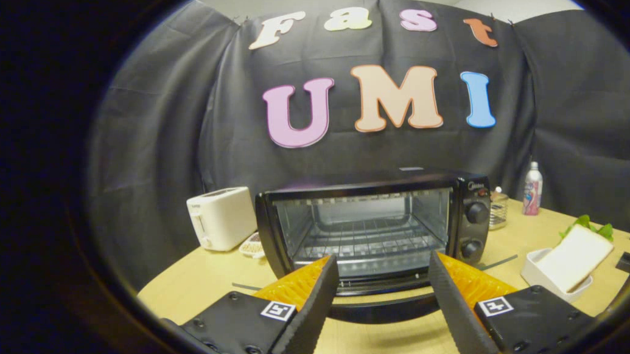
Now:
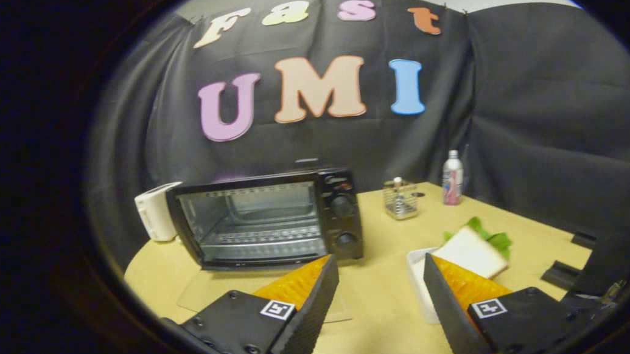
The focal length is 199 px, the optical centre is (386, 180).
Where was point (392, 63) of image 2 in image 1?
[462, 75]
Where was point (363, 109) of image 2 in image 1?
[440, 121]
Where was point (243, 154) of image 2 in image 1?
[316, 162]
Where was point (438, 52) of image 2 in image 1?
[500, 64]
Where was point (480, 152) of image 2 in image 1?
[543, 166]
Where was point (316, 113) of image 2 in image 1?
[397, 123]
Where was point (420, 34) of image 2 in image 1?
[481, 47]
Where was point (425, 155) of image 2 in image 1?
[498, 168]
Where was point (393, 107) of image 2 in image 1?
[468, 119]
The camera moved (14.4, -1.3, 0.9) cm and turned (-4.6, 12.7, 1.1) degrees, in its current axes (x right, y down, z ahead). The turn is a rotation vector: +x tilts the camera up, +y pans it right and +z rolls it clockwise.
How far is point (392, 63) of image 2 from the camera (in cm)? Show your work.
Same point in image 1: (462, 75)
Lens distortion: too large to triangulate
Estimated depth: about 75.5 cm
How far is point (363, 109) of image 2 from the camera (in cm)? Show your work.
Same point in image 1: (440, 121)
Lens distortion: too large to triangulate
Estimated depth: about 76.3 cm
